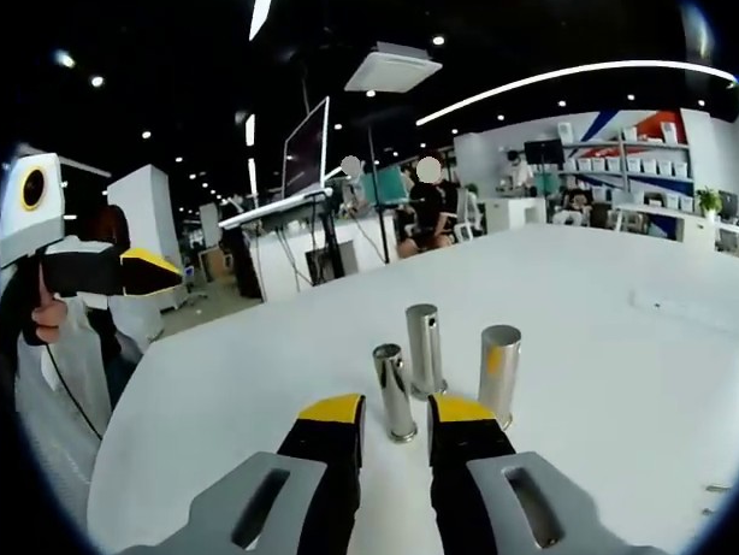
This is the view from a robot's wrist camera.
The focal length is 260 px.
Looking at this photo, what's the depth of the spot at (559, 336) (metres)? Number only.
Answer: 0.182
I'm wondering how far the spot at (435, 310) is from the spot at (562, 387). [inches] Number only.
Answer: 4.4
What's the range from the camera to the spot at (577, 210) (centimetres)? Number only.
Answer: 293.4
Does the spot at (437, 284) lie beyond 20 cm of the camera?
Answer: yep
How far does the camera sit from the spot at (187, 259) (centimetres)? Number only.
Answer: 365.8
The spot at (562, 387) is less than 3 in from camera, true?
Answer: nope
